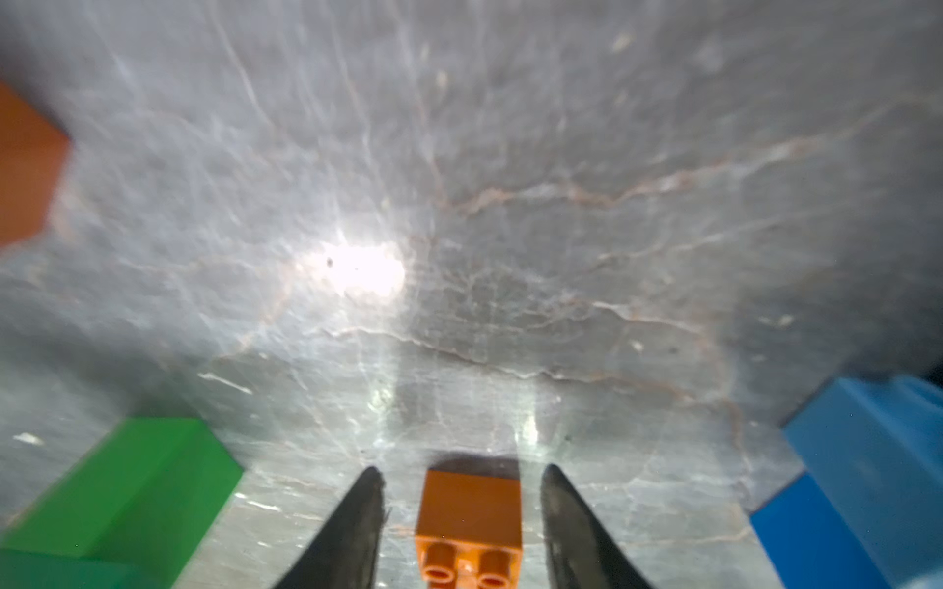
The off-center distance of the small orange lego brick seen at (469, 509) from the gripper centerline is 2 millimetres right.
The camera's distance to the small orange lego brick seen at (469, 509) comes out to 101 millimetres.
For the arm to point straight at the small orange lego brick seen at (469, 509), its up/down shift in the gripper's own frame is 13 millimetres down.
